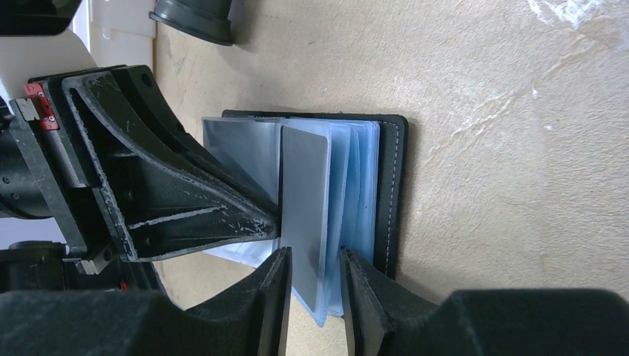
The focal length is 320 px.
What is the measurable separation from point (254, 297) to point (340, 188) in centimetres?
6.6

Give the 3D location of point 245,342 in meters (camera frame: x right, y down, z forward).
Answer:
(-0.015, 0.031, 0.063)

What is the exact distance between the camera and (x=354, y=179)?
141 mm

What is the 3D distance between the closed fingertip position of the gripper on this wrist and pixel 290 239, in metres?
0.028

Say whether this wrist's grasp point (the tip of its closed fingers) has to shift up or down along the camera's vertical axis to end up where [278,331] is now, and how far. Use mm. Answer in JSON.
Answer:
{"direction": "down", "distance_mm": 23}

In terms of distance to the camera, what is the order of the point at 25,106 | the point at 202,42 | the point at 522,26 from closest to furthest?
the point at 522,26, the point at 25,106, the point at 202,42

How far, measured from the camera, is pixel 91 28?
1.012 ft

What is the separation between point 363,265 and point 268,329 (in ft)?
0.130

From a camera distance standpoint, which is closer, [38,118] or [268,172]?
[38,118]

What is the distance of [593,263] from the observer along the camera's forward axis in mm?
94

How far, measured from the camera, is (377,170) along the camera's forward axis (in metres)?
0.140

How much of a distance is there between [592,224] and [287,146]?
0.423ft

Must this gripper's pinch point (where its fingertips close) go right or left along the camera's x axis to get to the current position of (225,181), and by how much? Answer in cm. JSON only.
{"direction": "left", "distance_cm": 5.1}

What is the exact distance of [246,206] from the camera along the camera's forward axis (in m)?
0.171

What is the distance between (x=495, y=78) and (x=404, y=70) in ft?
0.123

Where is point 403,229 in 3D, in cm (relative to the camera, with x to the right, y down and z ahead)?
(3.6, 2.1, 14.1)

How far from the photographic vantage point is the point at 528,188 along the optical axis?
105 mm

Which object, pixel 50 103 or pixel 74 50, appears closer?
pixel 50 103

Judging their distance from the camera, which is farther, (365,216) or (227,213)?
(227,213)

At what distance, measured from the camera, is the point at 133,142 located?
0.491ft

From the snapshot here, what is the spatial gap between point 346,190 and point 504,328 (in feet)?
0.359

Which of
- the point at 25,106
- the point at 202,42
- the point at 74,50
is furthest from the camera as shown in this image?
the point at 202,42

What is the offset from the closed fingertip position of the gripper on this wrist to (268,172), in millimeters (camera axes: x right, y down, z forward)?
(-29, -32, 44)

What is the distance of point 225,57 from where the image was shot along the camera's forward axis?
245 millimetres

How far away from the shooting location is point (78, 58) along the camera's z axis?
0.167 metres

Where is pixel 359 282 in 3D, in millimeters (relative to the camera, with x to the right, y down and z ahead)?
(12, 30, 97)

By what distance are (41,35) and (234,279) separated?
191 millimetres
